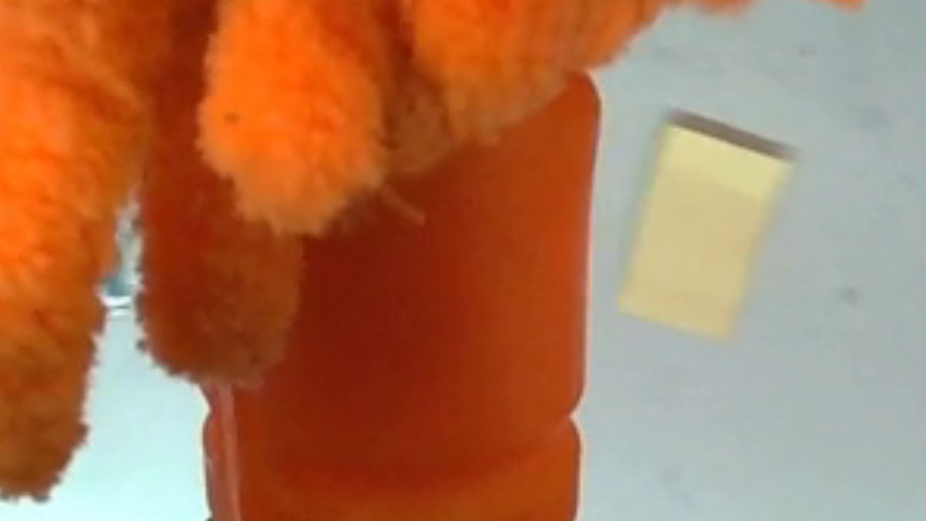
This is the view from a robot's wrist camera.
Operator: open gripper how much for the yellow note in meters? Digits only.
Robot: 0.051
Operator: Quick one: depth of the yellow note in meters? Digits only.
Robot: 0.490
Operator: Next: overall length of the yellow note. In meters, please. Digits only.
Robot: 0.080
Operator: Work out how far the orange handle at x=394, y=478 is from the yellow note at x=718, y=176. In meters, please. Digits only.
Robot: 0.439
